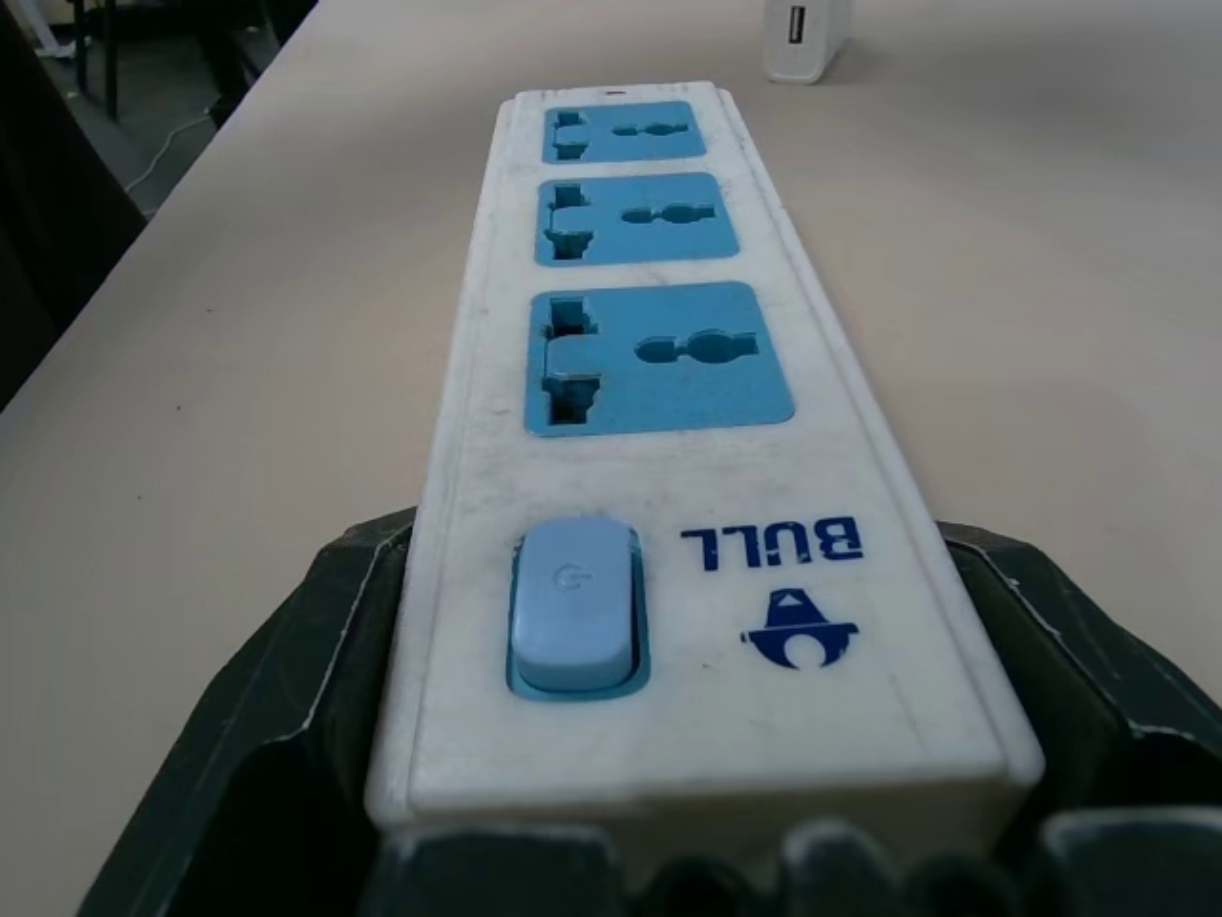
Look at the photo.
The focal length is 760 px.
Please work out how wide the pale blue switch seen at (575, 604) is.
1.0 centimetres.
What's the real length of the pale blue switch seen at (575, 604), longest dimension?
1.6 centimetres.
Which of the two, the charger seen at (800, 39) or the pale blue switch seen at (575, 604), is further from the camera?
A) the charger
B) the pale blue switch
A
